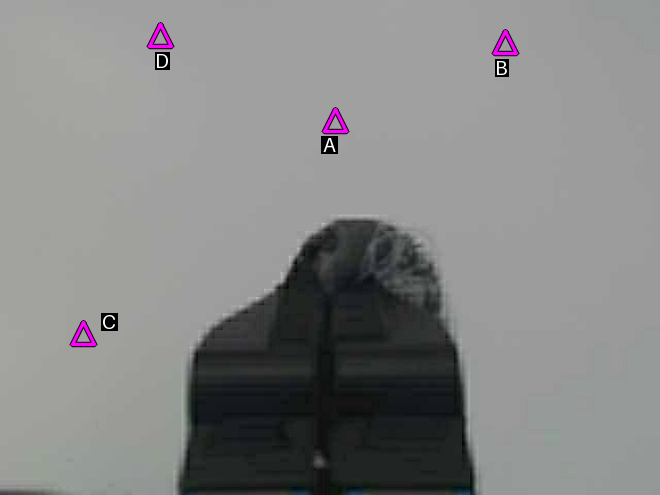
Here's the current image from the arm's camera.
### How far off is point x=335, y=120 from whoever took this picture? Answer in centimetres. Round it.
approximately 68 cm

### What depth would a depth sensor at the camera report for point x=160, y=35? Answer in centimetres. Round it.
approximately 73 cm

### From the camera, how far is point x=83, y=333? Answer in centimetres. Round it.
approximately 73 cm

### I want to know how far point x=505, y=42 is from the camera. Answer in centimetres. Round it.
approximately 63 cm

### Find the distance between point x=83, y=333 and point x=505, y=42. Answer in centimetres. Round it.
approximately 54 cm

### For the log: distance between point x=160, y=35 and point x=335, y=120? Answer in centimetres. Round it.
approximately 23 cm

